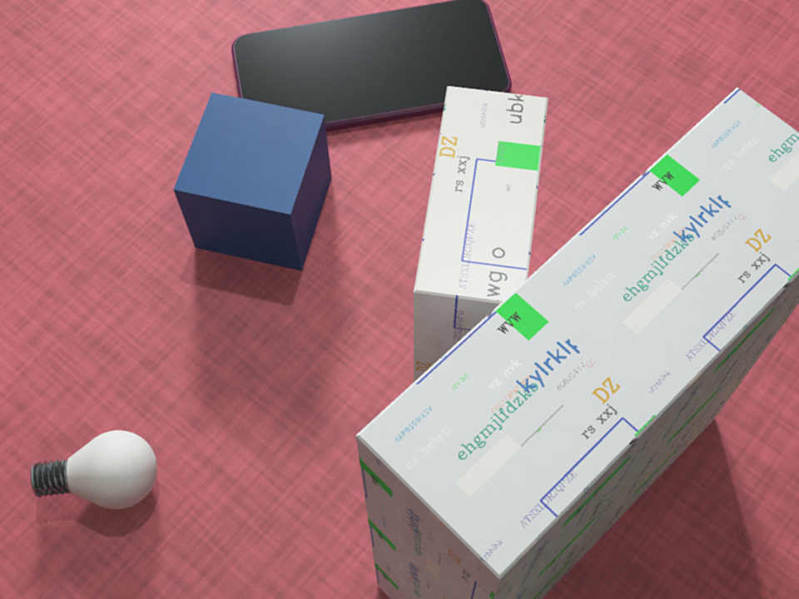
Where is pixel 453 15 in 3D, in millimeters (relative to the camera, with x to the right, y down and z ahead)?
(32, -168, 651)

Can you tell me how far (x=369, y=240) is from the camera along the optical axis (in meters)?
0.59

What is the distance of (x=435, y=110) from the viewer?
2.053ft

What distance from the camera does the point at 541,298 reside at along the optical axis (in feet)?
1.11

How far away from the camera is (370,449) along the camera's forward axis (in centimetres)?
31.9

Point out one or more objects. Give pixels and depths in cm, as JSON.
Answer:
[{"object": "block", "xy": [255, 180], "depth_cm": 54.2}, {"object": "box", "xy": [476, 215], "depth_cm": 40.0}]

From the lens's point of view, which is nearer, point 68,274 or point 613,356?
point 613,356

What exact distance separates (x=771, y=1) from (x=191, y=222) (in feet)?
1.22

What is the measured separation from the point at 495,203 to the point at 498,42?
26.7 cm

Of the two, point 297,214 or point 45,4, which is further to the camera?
point 45,4

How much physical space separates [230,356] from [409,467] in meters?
0.27

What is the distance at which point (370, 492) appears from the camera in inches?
14.36

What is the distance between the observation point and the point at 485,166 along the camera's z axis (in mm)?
409

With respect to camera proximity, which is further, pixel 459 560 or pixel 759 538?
pixel 759 538

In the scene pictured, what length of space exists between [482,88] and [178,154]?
17.6cm

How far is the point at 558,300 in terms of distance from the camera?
0.34 metres

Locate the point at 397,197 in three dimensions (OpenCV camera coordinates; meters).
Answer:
(-0.001, -0.056, 0.606)

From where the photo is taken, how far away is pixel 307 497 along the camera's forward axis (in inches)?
20.99
